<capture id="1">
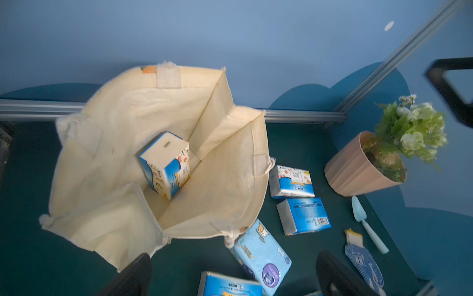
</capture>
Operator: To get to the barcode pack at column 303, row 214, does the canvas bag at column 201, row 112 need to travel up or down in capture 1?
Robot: down
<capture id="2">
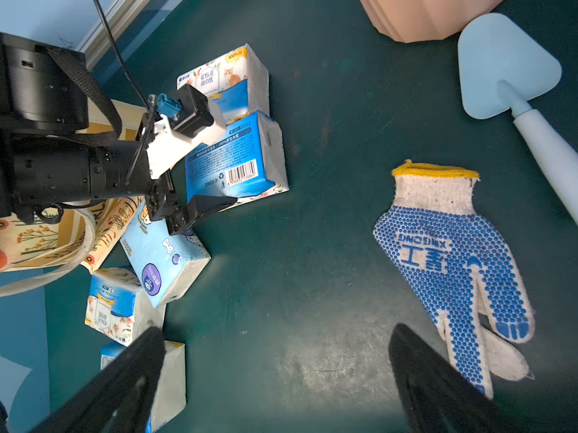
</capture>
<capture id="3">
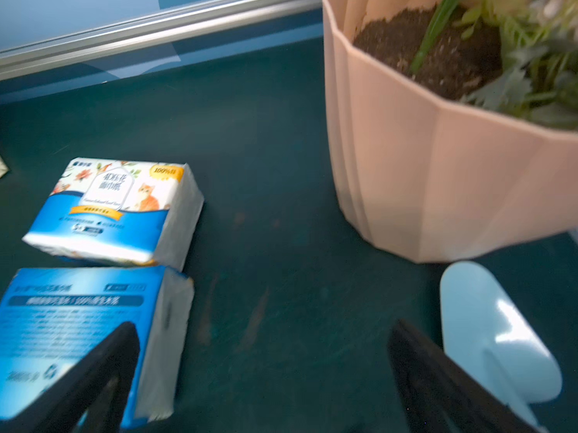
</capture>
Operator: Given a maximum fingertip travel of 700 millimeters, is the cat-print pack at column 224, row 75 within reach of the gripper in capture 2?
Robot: yes
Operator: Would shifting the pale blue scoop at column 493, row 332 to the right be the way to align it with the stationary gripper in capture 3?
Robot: no
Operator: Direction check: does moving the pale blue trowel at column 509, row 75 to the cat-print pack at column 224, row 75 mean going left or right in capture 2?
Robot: left
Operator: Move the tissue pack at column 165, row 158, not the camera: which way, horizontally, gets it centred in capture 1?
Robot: right
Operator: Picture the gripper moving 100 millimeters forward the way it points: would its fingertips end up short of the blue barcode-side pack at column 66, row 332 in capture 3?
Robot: no
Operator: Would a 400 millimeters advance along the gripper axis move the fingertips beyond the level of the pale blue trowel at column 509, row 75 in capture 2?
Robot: yes
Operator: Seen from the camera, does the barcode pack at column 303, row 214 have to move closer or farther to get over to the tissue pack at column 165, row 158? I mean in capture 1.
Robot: closer
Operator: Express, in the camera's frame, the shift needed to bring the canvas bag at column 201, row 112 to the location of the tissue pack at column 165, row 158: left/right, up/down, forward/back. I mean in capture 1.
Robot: 66 millimeters left, 89 millimeters down, 20 millimeters back
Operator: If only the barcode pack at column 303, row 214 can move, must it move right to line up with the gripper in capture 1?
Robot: no
